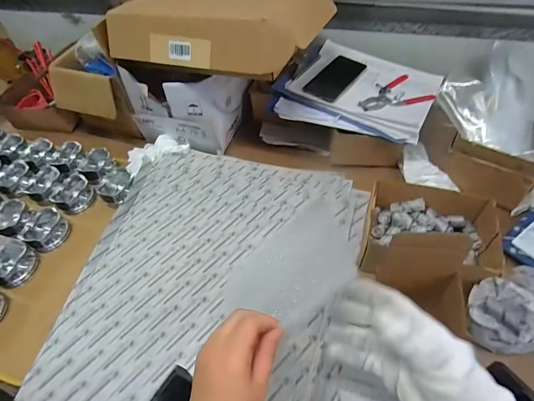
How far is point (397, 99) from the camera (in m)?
0.713
